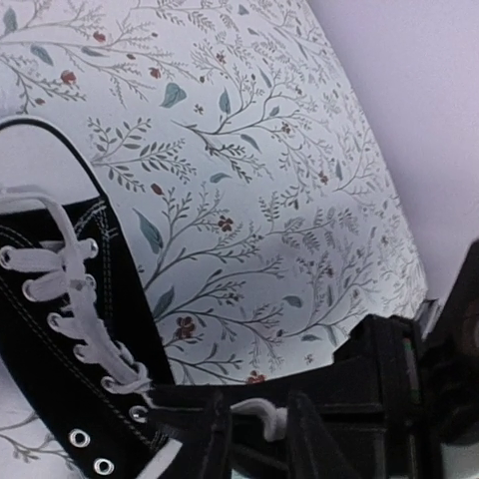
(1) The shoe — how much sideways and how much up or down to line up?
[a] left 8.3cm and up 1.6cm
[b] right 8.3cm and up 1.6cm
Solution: [a]
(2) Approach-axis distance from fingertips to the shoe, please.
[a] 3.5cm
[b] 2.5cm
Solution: [a]
